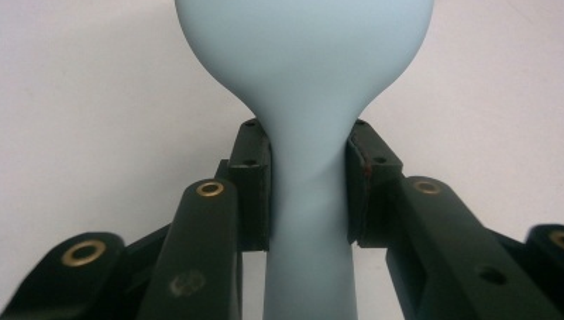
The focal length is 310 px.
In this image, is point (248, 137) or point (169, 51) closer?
point (248, 137)

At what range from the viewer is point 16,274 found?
0.142m

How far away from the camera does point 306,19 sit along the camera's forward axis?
71 millimetres

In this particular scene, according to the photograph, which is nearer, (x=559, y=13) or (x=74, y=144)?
(x=74, y=144)

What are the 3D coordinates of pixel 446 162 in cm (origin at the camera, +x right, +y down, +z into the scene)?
(10.8, 0.2, 19.9)

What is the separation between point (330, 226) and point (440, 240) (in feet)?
0.097

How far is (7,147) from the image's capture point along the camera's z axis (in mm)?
165

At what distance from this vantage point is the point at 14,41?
0.623ft

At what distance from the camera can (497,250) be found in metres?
0.057

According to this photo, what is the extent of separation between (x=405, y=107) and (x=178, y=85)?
0.503ft

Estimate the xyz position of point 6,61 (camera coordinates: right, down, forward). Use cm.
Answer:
(-16.4, -5.9, 18.4)

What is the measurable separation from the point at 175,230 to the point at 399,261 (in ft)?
0.175

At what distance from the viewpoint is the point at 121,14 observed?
210mm

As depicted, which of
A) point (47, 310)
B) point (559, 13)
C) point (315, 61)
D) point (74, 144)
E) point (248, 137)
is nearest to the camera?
point (47, 310)

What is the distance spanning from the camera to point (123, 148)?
17.3 centimetres

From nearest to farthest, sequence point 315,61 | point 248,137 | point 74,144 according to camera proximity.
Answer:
point 315,61 → point 248,137 → point 74,144

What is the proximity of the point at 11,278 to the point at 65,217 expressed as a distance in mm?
32

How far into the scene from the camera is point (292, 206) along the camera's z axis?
0.279 feet

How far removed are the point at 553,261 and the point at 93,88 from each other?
0.718ft

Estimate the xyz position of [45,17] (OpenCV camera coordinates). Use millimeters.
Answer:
(-153, -92, 200)

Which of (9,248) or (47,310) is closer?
(47,310)

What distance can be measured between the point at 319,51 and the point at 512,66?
25.5 cm

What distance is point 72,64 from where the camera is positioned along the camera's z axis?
19.0 cm
